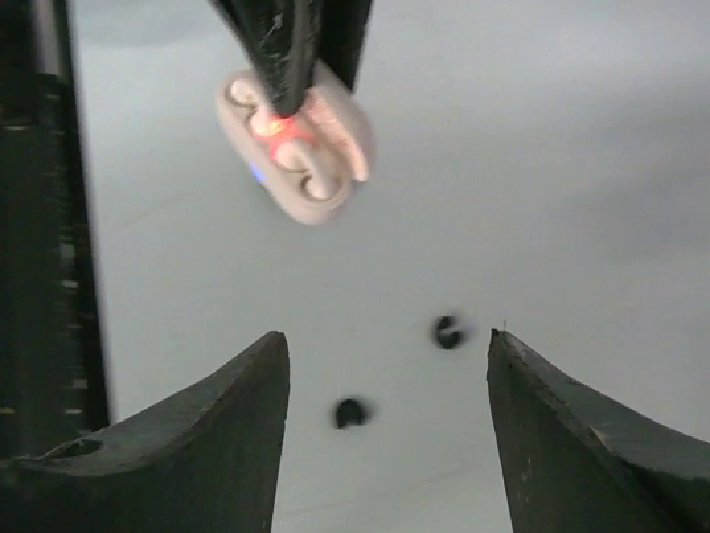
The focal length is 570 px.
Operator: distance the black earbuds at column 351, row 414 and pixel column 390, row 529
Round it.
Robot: Approx. 4 in
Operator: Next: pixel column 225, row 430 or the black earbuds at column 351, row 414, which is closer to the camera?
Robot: Pixel column 225, row 430
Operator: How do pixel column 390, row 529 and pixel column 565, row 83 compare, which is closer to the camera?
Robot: Pixel column 390, row 529
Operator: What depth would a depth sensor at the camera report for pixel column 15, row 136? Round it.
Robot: Approx. 18 in
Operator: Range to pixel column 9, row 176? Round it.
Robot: Approx. 18 in
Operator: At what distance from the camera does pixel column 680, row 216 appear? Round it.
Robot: Approx. 19 in
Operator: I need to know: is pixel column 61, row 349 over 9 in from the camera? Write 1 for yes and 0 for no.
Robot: 1
